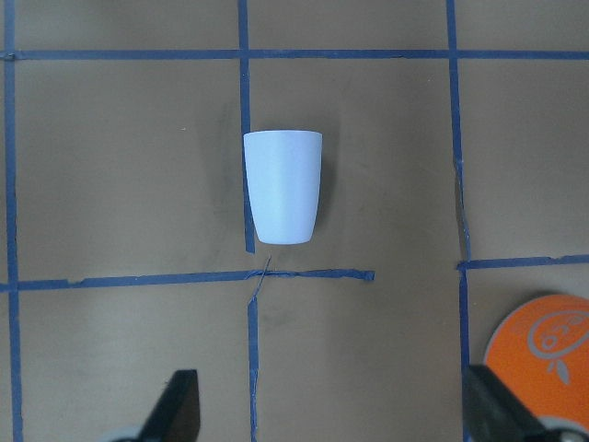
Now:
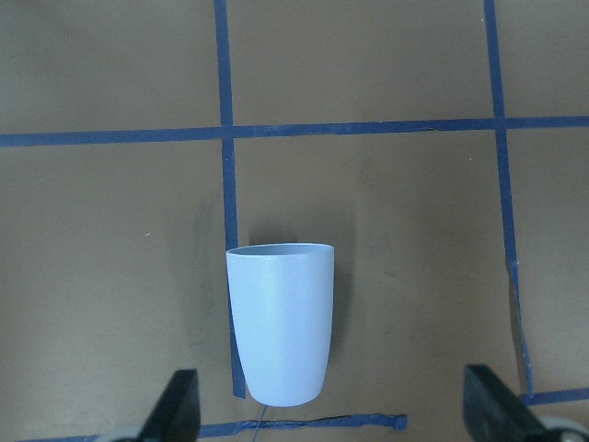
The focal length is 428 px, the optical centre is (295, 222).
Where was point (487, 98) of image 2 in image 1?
[443, 34]
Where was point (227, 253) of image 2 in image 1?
[244, 135]
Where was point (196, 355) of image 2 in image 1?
[218, 220]
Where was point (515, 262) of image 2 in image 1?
[461, 161]
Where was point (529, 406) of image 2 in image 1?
[467, 270]
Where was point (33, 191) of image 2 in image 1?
[98, 93]
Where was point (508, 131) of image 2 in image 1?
[459, 60]
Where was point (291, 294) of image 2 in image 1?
[290, 159]
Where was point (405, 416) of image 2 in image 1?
[373, 272]
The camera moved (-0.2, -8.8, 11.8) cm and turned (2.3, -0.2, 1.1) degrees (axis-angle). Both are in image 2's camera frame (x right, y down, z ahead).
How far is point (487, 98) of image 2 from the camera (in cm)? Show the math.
In image 1: (443, 34)
Lens distortion: small
With the camera's turn undone = (443, 34) rotated by (-2.3, 0.2, -1.1) degrees = (439, 51)
Disparity in x = 439 − 487 = -48 px
Pixels from centre = 439 − 295 = 144 px
Depth = (focal length × move right − pixels from centre × move ahead) / disparity = (428 × (-0.2) − 144 × 11.8) / (-48) = (-85.6 − 1699.2) / (-48) = -1784.8 / (-48) = 37.2 cm
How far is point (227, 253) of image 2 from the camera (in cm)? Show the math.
In image 1: (244, 135)
Lens distortion: small
With the camera's turn undone = (244, 135) rotated by (-2.3, 0.2, -1.1) degrees = (244, 154)
Disparity in y = 154 − 253 = -99 px
Pixels from centre = 154 − 222 = -68 px
Depth = (focal length × move down − pixels from centre × move ahead) / disparity = (428 × (-8.8) − (-68) × 11.8) / (-99) = (-3766.4 − (-802.4)) / (-99) = -2964 / (-99) = 29.9 cm
